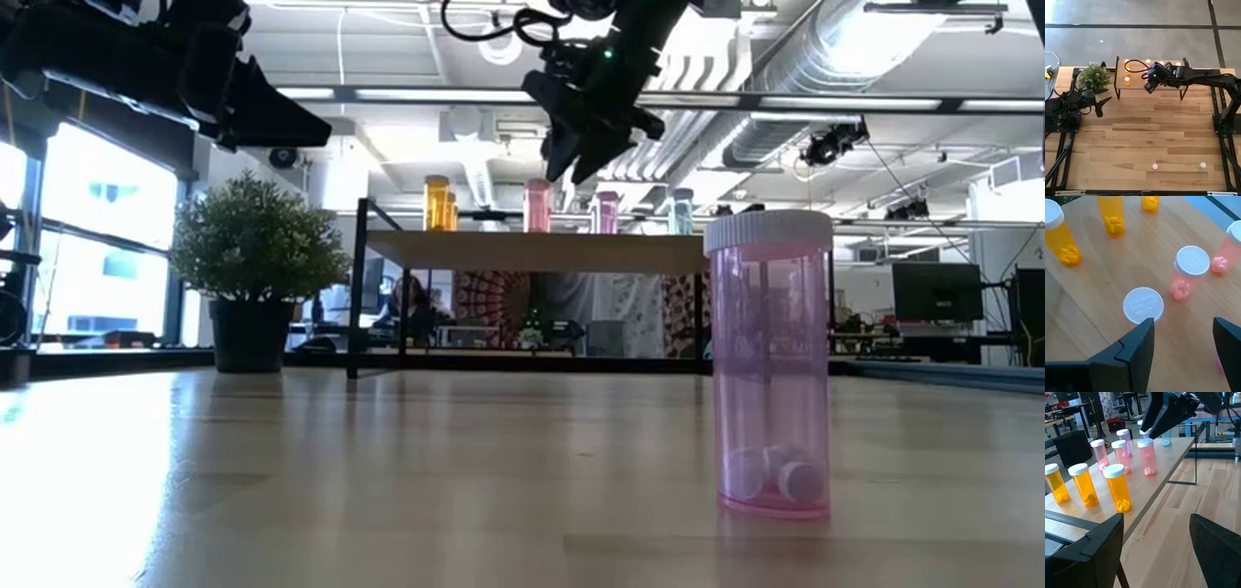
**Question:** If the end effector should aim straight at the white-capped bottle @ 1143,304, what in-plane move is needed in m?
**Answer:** Left: 0.028 metres / up: 0.010 metres.

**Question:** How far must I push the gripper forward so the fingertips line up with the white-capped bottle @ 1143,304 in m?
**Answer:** 0.008 metres.

